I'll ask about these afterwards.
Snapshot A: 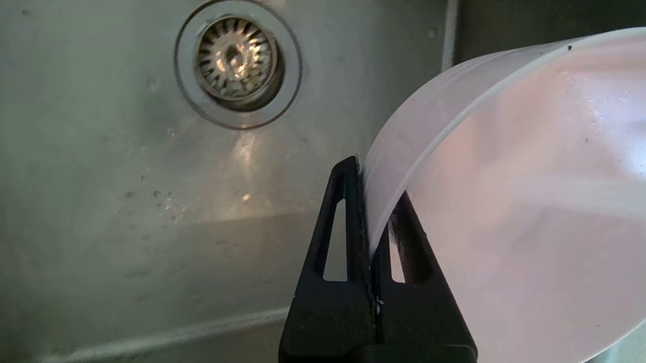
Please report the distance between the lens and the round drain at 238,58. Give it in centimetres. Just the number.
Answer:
35
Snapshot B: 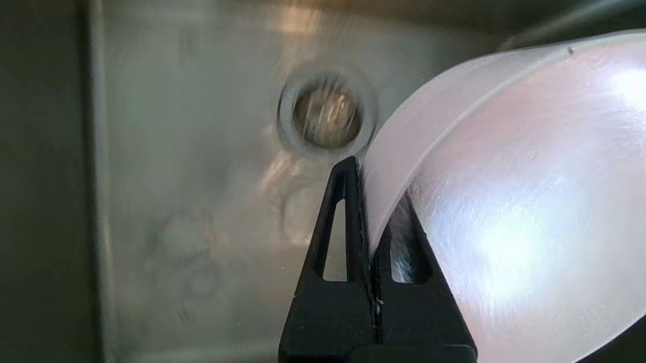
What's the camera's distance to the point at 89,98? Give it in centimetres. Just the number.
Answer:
37
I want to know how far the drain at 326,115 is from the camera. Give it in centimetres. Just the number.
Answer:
44
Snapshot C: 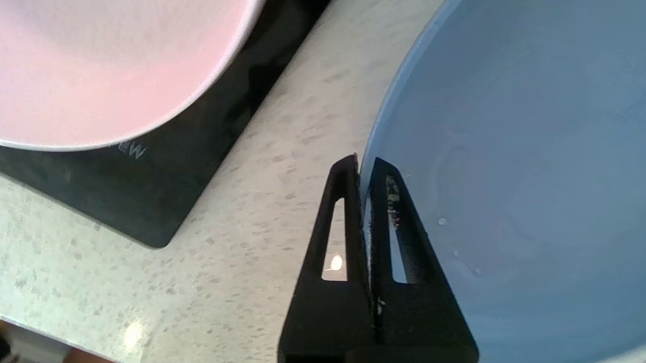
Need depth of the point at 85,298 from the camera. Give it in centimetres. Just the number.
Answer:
20
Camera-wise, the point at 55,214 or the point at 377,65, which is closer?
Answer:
point at 377,65
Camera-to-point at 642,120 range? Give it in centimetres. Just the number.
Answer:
15
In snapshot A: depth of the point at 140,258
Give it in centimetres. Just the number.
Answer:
35
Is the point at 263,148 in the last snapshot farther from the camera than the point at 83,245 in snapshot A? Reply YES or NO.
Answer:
NO
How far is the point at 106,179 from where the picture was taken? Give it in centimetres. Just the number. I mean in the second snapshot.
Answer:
38
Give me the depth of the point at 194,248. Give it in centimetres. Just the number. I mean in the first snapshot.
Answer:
36
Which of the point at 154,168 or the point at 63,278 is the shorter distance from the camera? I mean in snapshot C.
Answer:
point at 154,168
